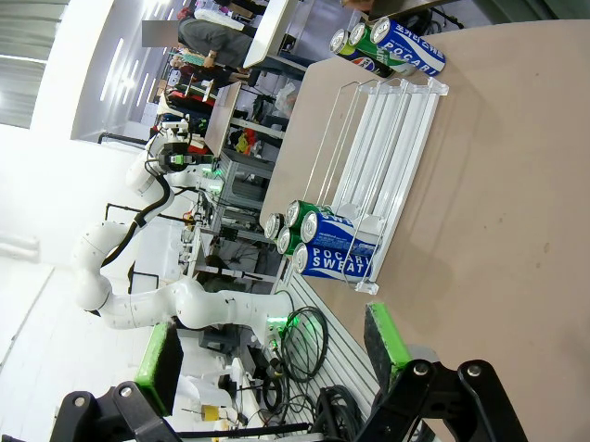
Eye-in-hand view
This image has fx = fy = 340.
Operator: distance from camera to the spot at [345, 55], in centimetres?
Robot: 60 centimetres.
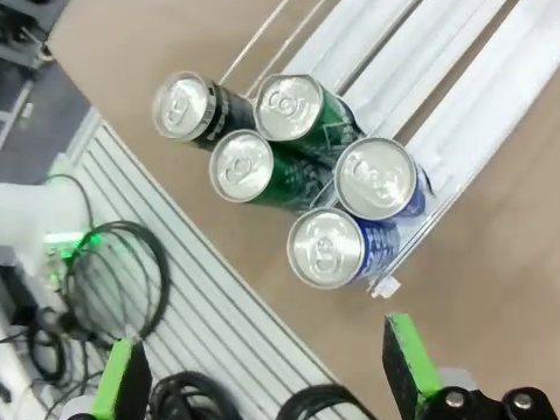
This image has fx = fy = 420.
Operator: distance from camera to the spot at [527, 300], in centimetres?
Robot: 33 centimetres.
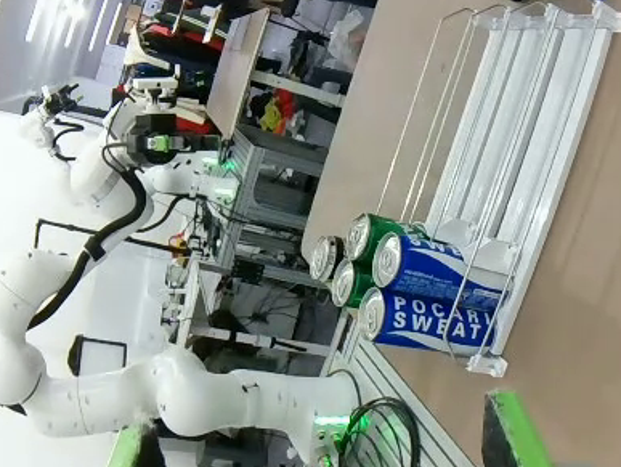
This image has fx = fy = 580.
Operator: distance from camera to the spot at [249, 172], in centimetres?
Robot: 276 centimetres.
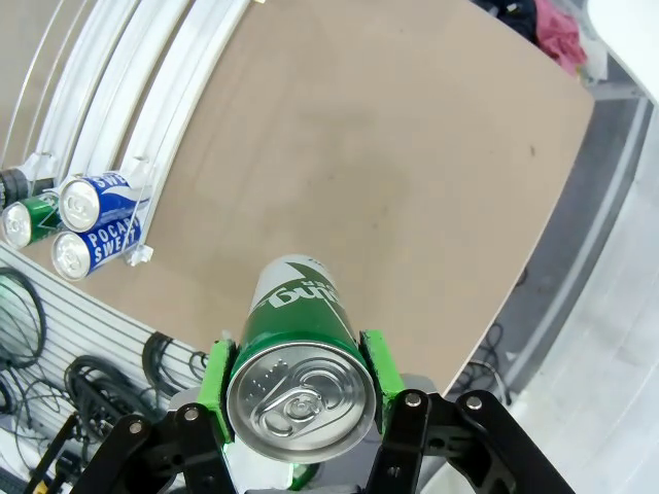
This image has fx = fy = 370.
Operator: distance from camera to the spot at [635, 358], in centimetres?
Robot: 104 centimetres.
